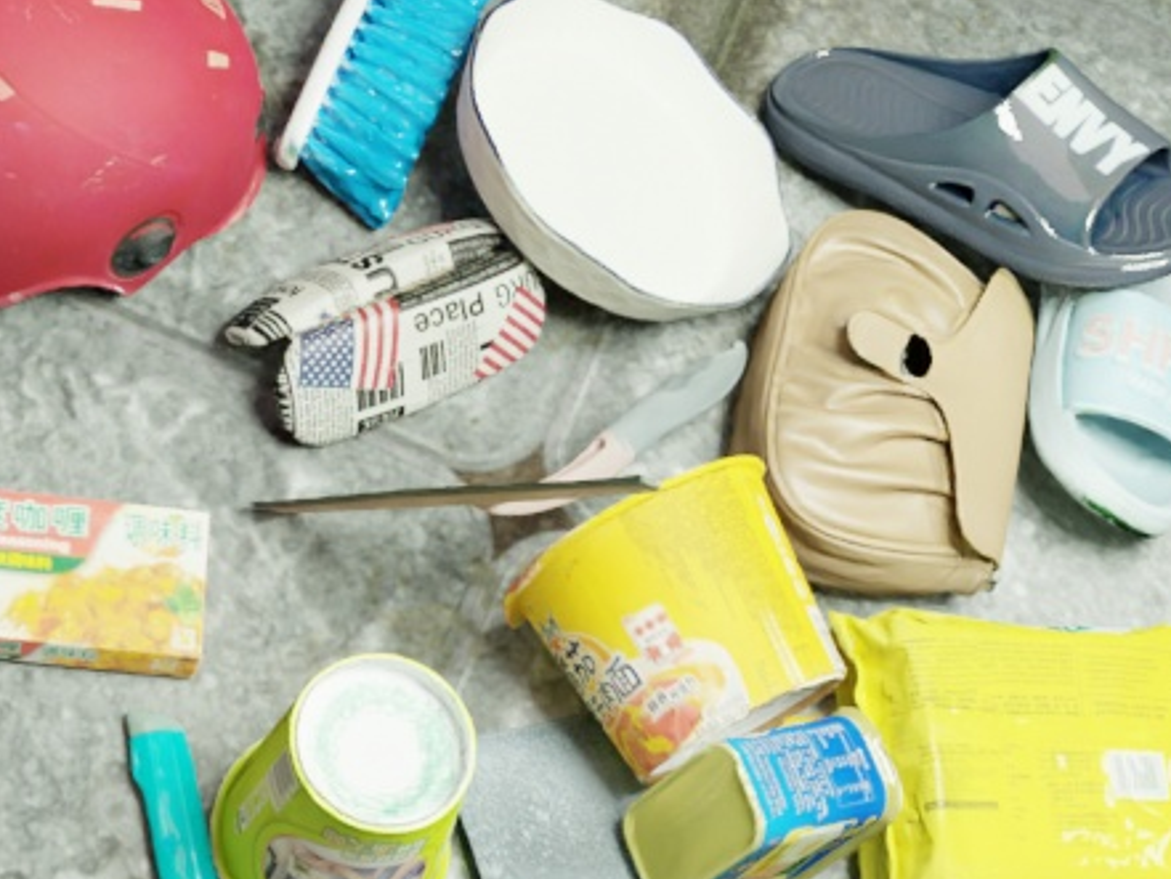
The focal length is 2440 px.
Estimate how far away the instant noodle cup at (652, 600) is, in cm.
113.7
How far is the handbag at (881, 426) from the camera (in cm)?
125.0
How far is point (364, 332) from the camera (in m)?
1.205
